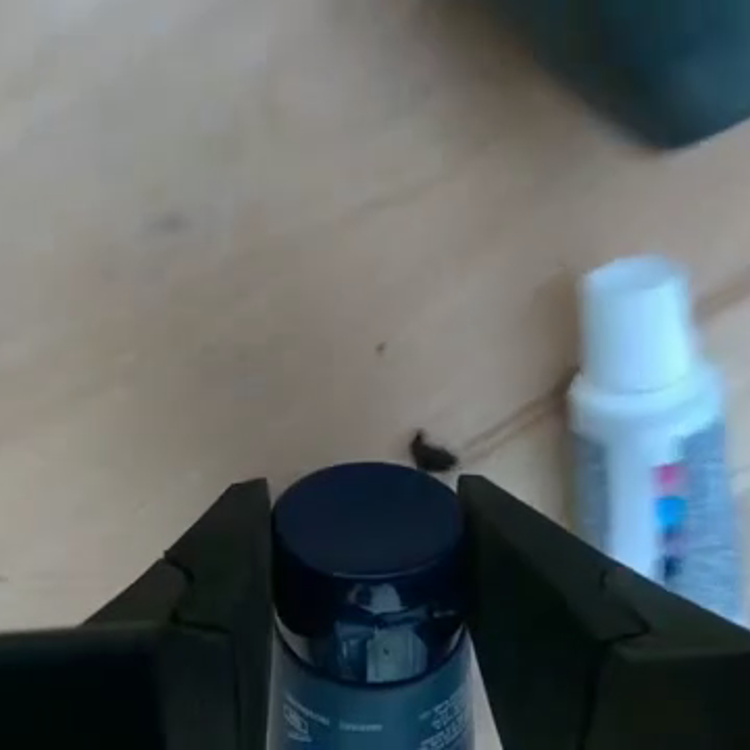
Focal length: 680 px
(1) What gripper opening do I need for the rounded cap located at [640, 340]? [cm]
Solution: 1.8 cm.
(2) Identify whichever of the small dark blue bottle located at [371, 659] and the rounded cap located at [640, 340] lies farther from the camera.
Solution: The rounded cap.
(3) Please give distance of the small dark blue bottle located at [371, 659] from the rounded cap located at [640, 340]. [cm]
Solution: 6.6 cm.
